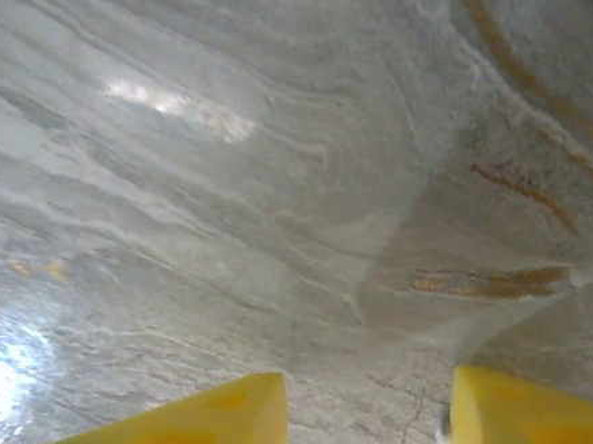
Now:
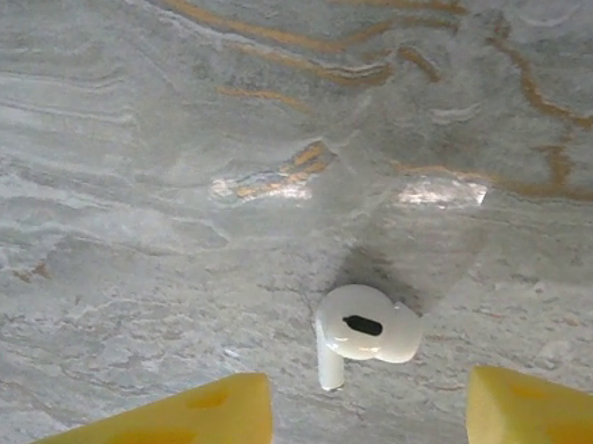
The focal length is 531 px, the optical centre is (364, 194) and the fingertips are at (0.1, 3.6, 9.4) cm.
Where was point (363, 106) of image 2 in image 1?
out of view
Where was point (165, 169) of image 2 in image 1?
[330, 225]
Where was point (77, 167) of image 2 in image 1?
[194, 176]
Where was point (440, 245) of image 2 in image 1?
out of view
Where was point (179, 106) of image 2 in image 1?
[405, 164]
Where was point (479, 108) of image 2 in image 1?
out of view
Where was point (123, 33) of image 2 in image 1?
[386, 47]
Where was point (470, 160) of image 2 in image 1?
out of view
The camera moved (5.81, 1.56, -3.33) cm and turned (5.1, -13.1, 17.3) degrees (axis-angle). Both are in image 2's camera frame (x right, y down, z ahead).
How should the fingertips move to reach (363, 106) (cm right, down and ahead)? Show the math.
In image 1: out of view, so can't triangulate
Depth by eye ≈ 9.7 cm
Right of the camera = (x - centre x) * depth / focal length = (363 - 364) * 9.7 / 531 = 0.0 cm
Down from the camera = (y - centre y) * depth / focal length = (106 - 194) * 9.7 / 531 = -1.6 cm
From the fingertips = (right, down, depth) - fingertips = (0.0, -1.6, 9.7) - (0.1, 3.6, 9.4) = (-0.1, -5.2, 0.3) cm
Is that point where the fingertips would close? no
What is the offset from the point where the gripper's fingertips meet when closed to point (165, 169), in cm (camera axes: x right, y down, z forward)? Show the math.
In image 1: (330, 225)
Lens distortion: small
Without the rotation = (330, 225) rotated by (-5.1, 13.1, -17.3) degrees = (469, 263)
Shift in x = 469 - 165 = 304 px
Pixels from centre = 469 - 364 = 105 px
Depth = (focal length * move right - pixels from centre * move ahead) / shift = (531 * 5.81 - 105 * (-3.33)) / 304 = (3085.11 - (-349.65)) / 304 = 3434.76 / 304 = 11.3 cm
Right of the camera = (x - centre x) * depth / focal length = (165 - 364) * 11.3 / 531 = -4.2 cm
Down from the camera = (y - centre y) * depth / focal length = (169 - 194) * 11.3 / 531 = -0.5 cm
From the fingertips = (right, down, depth) - fingertips = (-4.2, -0.5, 11.3) - (0.1, 3.6, 9.4) = (-4.3, -4.1, 1.9) cm
Is that point where the fingertips would close? no
